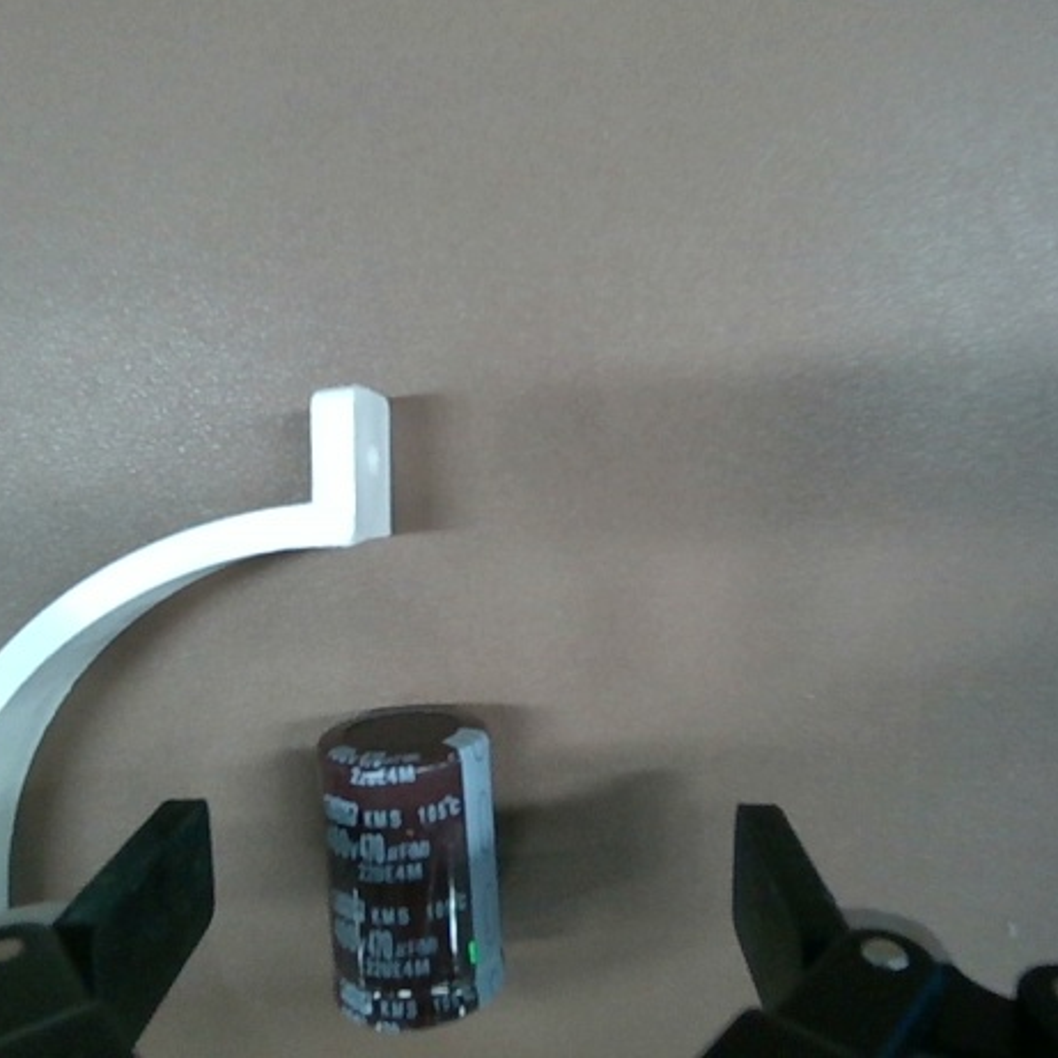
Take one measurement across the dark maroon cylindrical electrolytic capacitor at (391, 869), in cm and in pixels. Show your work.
Physical size: about 2.8 cm
Opposite edges: (328, 874), (497, 862)
Apparent size = sqrt((497 - 328)^2 + (874 - 862)^2) = 169 px
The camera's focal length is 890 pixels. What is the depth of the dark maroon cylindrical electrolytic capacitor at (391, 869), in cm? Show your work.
Depth = focal length * physical size / apparent size = 890 * 2.8 / 169 = 14.7 cm
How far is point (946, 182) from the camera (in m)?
0.154
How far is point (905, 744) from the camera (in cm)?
16.4
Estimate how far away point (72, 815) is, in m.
0.171
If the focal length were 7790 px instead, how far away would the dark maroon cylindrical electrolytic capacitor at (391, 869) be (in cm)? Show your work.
Depth = focal length * physical size / apparent size = 7790 * 2.8 / 169 = 129.1 cm
